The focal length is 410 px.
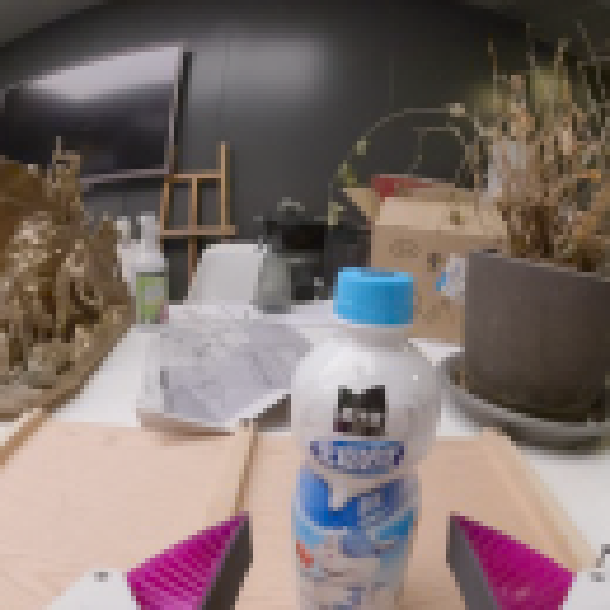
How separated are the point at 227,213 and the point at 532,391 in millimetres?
2202

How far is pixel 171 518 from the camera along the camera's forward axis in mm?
284

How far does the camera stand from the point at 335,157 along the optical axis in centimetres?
239.1

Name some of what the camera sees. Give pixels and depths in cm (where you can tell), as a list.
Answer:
- wooden table (110,504): 29.3 cm
- clear plastic bottle (358,471)

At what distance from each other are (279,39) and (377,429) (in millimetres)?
2710

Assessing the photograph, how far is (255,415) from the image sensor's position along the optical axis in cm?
42.9

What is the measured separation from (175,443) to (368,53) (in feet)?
8.551

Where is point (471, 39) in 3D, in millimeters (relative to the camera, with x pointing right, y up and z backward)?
(1053, 1916, -2221)

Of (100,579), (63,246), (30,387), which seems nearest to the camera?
(100,579)

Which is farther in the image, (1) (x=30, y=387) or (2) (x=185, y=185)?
(2) (x=185, y=185)

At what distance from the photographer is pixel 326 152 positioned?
7.812 feet

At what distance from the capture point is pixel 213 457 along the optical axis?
1.223ft

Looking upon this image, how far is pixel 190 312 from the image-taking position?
2.958 feet

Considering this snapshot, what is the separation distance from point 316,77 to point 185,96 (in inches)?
31.91

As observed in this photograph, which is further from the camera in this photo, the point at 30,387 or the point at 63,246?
the point at 63,246

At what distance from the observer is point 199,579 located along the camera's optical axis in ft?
0.320

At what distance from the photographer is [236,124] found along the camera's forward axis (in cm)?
231.4

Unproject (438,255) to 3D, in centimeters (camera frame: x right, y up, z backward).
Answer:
(24.5, 9.7, -73.5)
